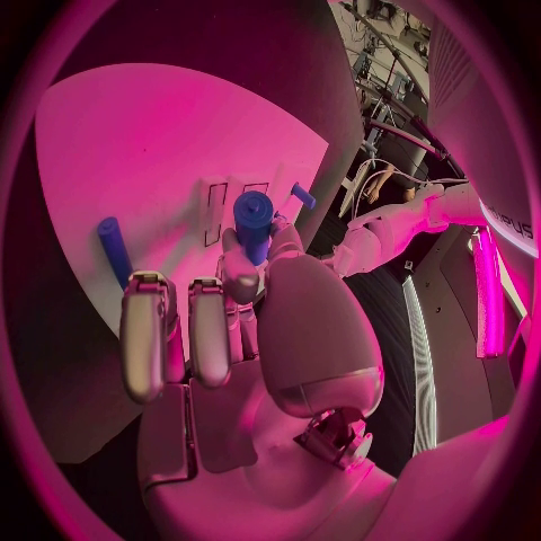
Operator: Depth to the surface at column 316, row 153, please.
Robot: 0.242 m
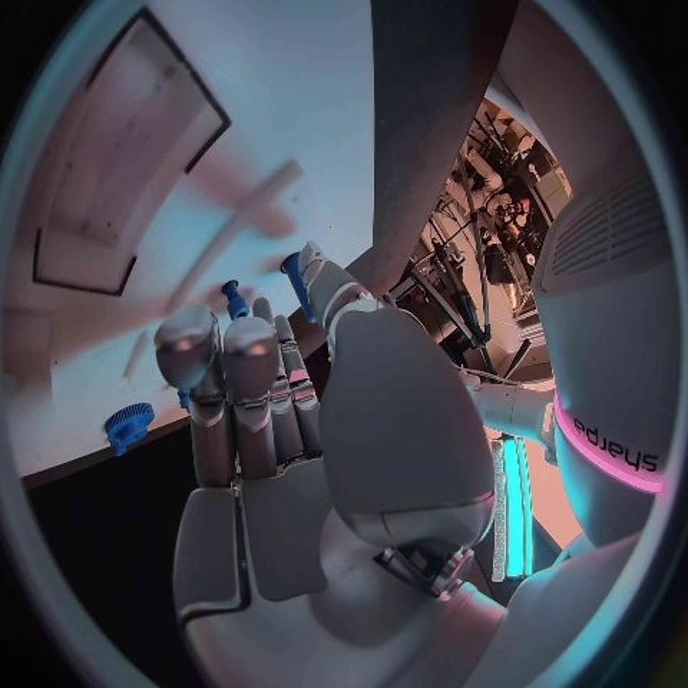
Operator: Depth to the surface at column 387, row 182, please.
Robot: 0.145 m
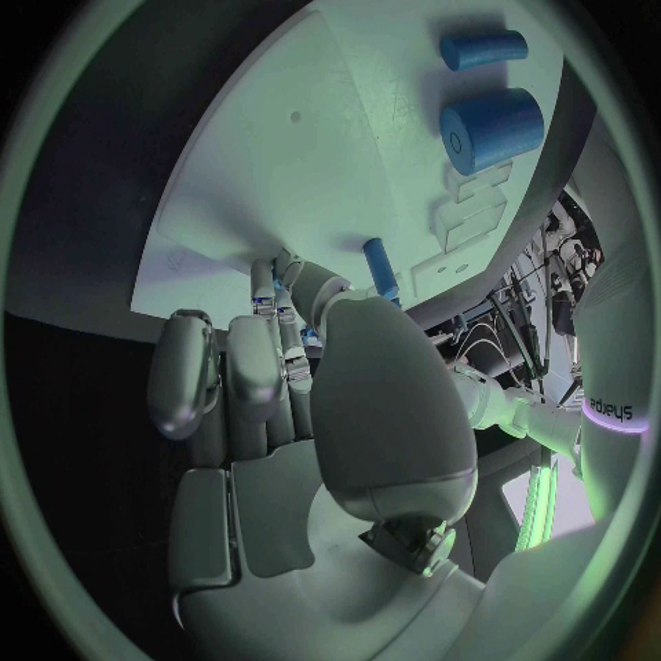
Operator: Depth to the surface at column 317, row 145, please.
Robot: 0.074 m
